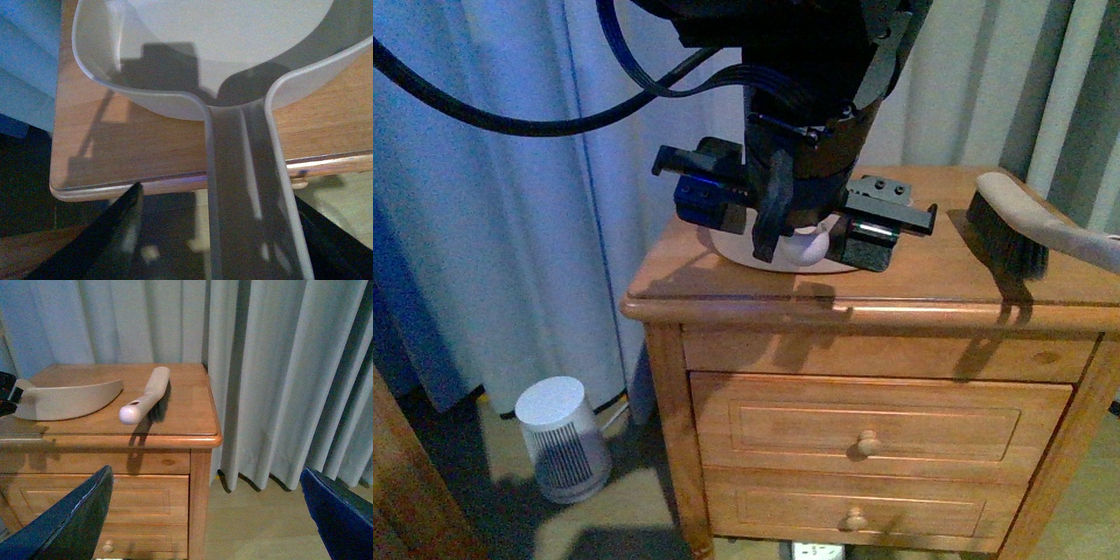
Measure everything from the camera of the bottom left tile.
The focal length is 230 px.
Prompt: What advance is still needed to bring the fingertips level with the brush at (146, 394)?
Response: That'd be 257 mm.

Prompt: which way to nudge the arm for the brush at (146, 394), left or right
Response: Left!

